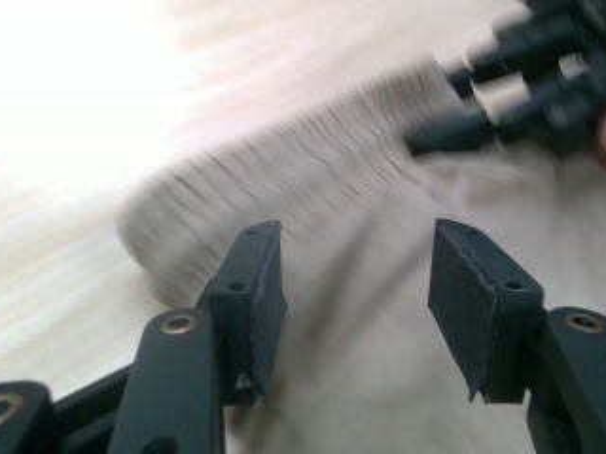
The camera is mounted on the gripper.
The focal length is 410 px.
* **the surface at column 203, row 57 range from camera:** 23.9 cm
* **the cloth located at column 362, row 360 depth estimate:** 15.2 cm
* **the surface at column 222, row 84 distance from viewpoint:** 23.0 cm
